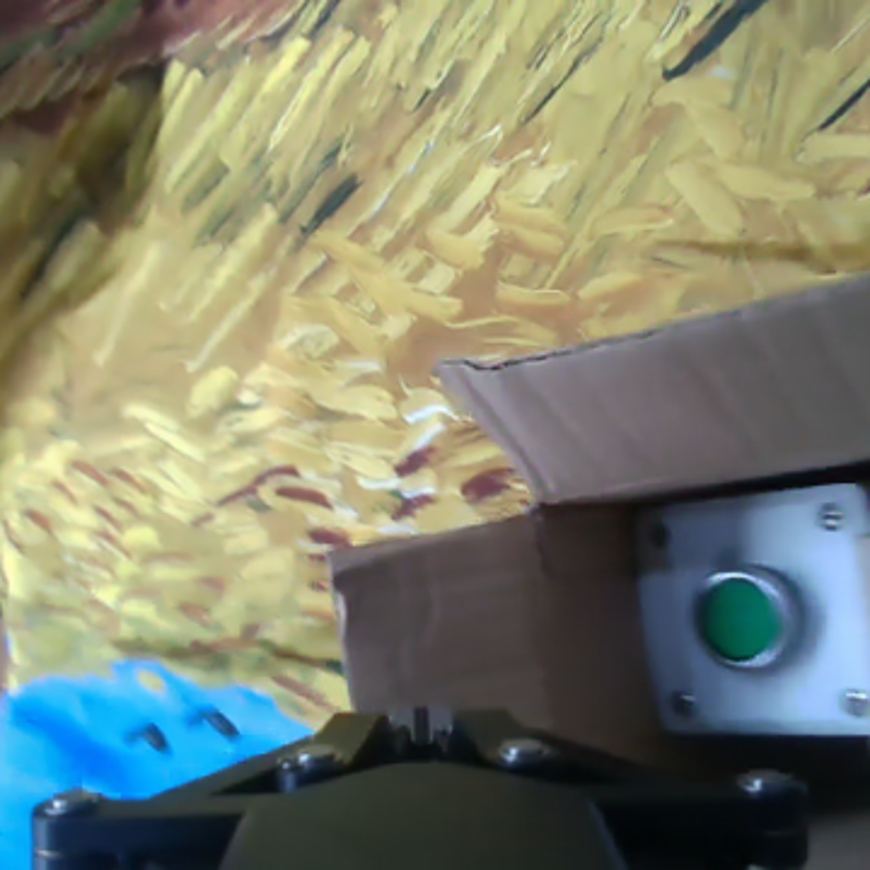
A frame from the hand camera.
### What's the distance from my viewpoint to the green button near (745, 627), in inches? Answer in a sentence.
The green button near (745, 627) sits 12 in from the camera.

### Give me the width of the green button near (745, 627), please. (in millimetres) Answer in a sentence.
The estimated width of the green button near (745, 627) is 23 mm.

